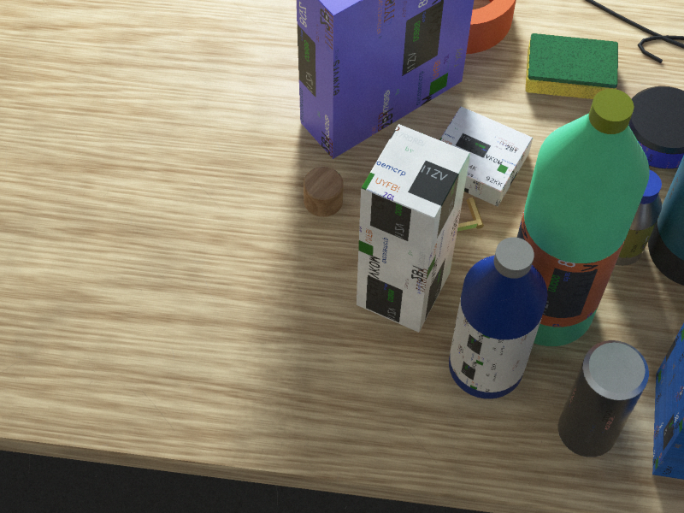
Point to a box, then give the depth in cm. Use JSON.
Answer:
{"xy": [409, 226], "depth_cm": 100.1}

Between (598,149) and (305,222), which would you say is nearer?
(598,149)

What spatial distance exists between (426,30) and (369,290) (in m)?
0.259

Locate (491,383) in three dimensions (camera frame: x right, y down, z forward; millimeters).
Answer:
(132, 113, 1085)

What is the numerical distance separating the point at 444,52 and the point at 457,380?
0.338m

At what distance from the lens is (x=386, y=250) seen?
105.0cm

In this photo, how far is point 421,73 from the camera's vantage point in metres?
1.230

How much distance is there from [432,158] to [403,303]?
16.6 cm

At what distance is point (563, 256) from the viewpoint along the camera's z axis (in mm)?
1004

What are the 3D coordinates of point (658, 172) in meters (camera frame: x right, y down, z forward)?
(0.322, -0.086, 1.242)

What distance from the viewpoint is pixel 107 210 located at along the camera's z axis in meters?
1.213

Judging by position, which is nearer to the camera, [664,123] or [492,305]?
[492,305]

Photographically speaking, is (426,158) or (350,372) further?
(350,372)

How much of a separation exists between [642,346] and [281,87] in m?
0.458

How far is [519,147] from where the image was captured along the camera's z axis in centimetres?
122.1

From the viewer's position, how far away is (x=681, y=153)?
3.994 ft

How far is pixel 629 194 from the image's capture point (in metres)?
0.940

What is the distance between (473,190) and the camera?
1.217 m
